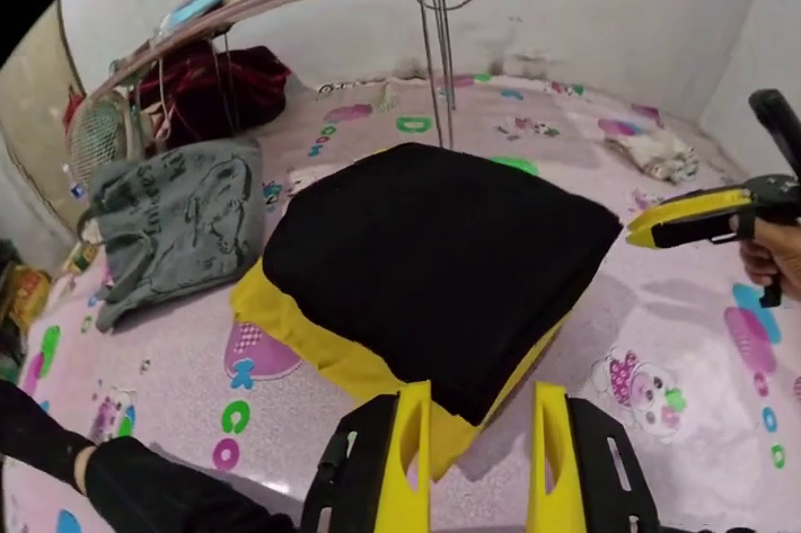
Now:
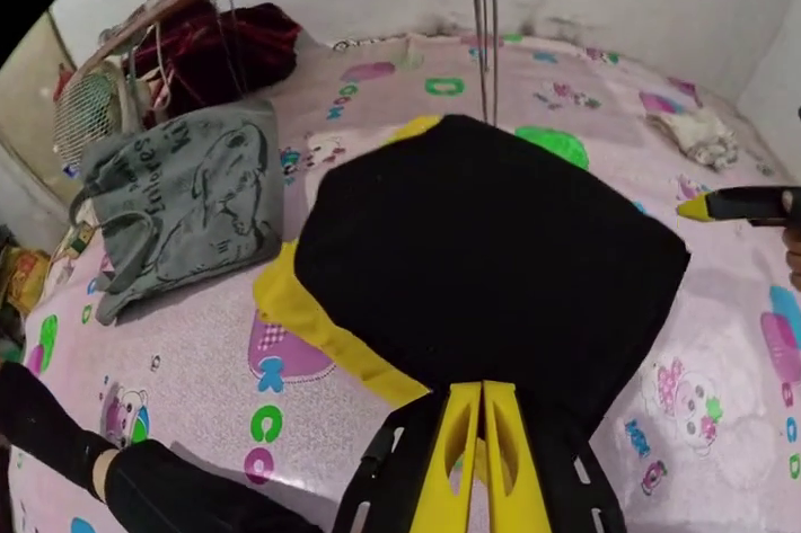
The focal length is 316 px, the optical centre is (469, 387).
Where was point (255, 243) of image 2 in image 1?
[236, 261]
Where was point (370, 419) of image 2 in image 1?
[328, 416]
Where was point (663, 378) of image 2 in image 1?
[616, 370]
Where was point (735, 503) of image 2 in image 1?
[709, 495]
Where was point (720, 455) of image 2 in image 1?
[686, 444]
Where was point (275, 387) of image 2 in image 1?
[246, 384]
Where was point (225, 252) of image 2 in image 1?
[210, 269]
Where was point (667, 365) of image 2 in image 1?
[619, 358]
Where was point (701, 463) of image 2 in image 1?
[664, 452]
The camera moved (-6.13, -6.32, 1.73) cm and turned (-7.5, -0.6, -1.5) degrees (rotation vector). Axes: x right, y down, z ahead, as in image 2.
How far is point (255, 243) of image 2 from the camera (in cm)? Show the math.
In image 1: (236, 261)
Lens distortion: too large to triangulate
Depth by eye ~ 37.2 cm
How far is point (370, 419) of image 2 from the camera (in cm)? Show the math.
In image 1: (328, 416)
Lens distortion: too large to triangulate
Depth by eye ~ 37.4 cm
